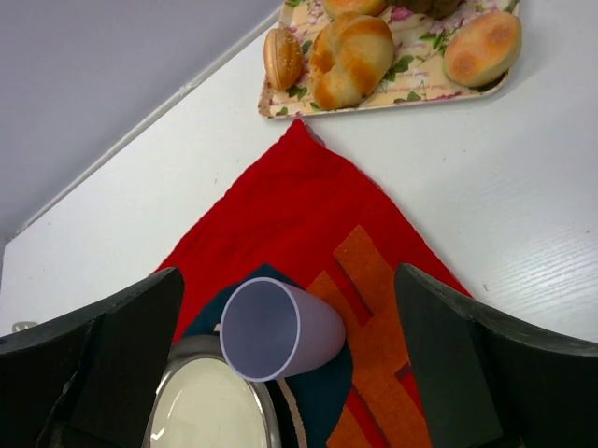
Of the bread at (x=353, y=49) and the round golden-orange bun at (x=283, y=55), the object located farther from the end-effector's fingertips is the round golden-orange bun.
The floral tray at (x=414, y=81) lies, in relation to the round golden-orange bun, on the right side of it in the image.
